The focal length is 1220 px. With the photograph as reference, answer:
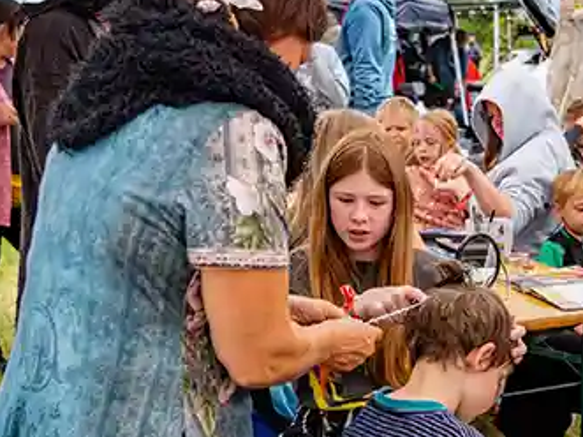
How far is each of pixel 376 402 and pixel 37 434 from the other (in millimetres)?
921

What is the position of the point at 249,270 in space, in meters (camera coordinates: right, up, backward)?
(-0.05, -0.06, -1.49)

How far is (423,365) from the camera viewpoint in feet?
7.91

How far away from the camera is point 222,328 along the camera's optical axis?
4.96 feet

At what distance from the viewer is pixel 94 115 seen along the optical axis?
1.58 metres

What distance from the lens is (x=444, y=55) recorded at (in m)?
15.6

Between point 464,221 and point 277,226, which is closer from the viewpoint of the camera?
point 277,226

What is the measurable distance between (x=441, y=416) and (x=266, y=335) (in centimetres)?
83

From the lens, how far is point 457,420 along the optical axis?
2.31 meters

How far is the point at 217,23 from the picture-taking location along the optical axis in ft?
5.19

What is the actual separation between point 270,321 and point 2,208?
4.11 metres

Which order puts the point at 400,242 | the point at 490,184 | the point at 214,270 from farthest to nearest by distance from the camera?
the point at 490,184
the point at 400,242
the point at 214,270

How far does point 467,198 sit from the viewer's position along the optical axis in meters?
4.56

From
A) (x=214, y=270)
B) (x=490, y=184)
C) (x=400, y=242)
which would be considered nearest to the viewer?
(x=214, y=270)

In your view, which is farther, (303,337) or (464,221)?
(464,221)

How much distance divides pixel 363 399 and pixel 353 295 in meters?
0.24

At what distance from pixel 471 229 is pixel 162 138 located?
2.91 metres

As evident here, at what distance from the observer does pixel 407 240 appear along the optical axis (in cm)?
298

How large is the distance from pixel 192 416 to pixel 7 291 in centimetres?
603

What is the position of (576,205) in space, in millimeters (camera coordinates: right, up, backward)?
(1031, 48, -4369)

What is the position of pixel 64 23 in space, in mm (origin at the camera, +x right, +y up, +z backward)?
(-461, 395, -2520)

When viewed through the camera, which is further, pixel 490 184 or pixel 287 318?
pixel 490 184

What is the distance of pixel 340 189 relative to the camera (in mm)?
3028
